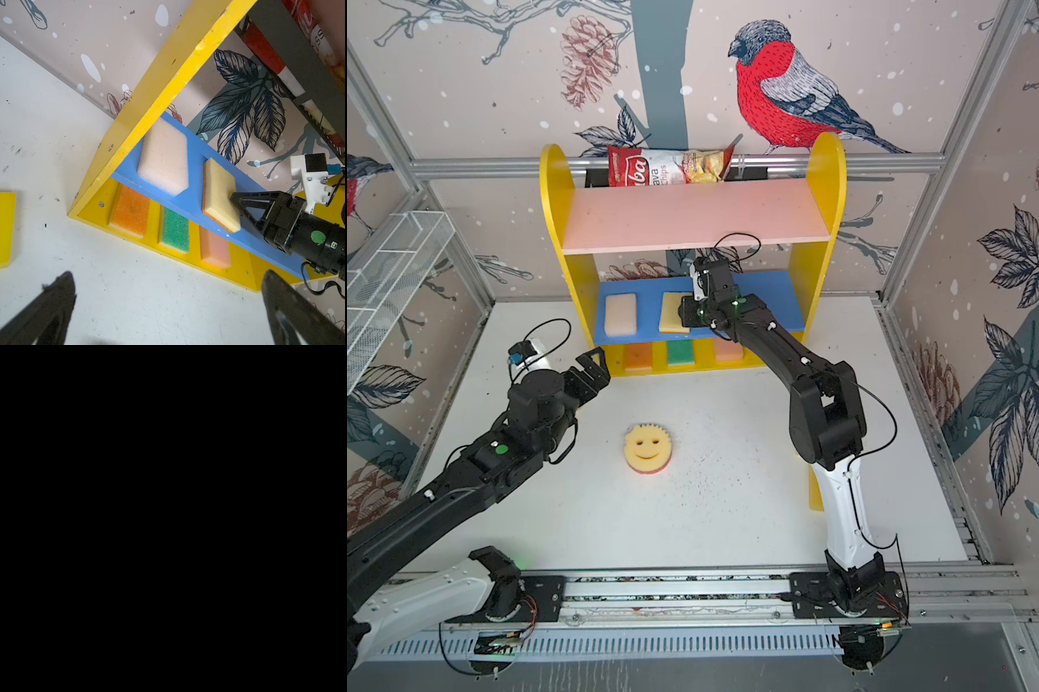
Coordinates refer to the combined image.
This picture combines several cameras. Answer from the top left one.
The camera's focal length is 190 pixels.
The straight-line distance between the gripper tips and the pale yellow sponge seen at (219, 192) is 26 cm.
